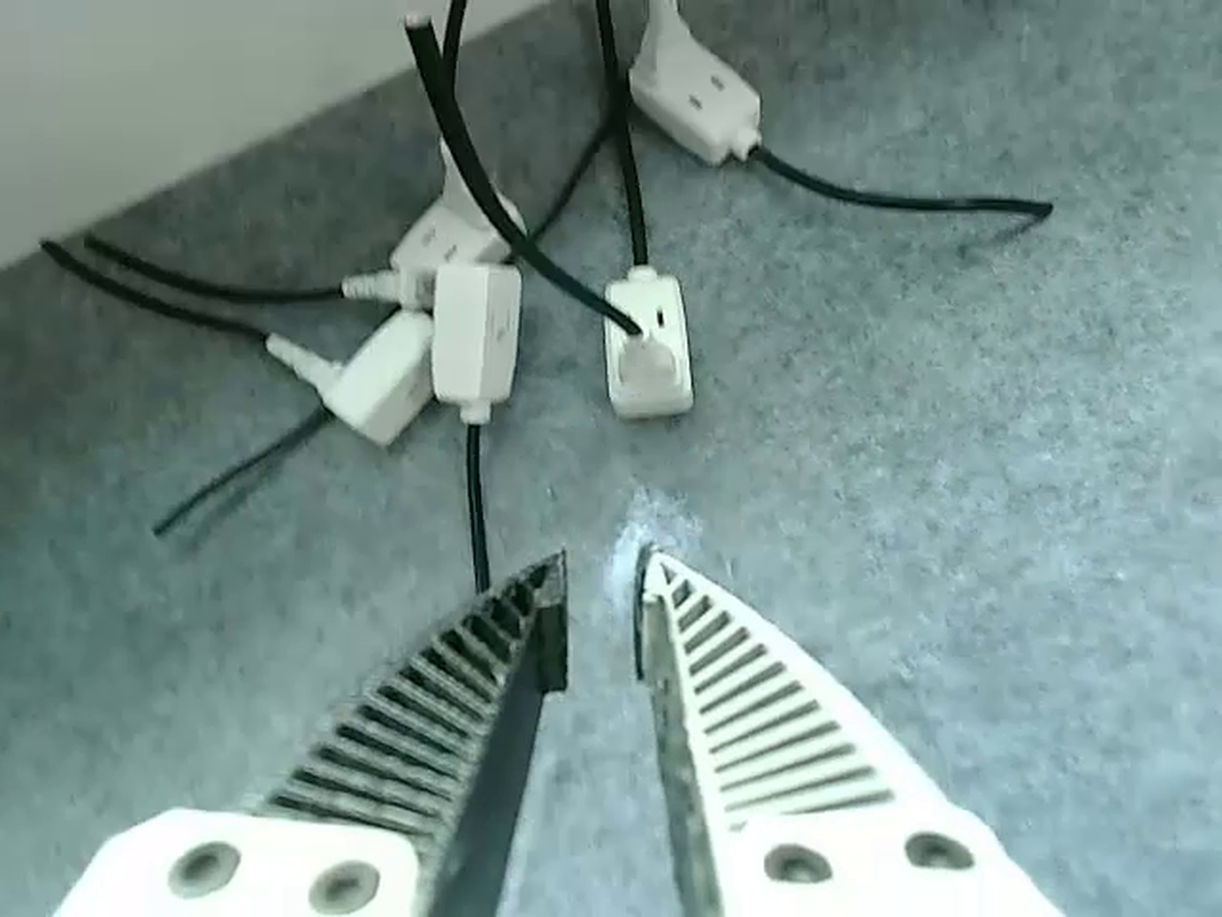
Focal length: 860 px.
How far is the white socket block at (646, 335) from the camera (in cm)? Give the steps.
Real span ≈ 5.7 cm
Edge pixels: (641, 267), (652, 416)
Span in the image = √((652 - 641)² + (416 - 267)²) = 149 px
Depth = focal length × real span / span in the image = 860 × 5.7 / 149 = 32.9 cm
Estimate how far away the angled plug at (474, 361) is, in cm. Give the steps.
Real span ≈ 5.6 cm
Edge pixels: (473, 423), (478, 266)
Span in the image = √((478 - 473)² + (423 - 266)²) = 157 px
Depth = focal length × real span / span in the image = 860 × 5.6 / 157 = 30.7 cm
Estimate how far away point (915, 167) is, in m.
0.336
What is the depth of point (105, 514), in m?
0.342
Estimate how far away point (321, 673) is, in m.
0.316
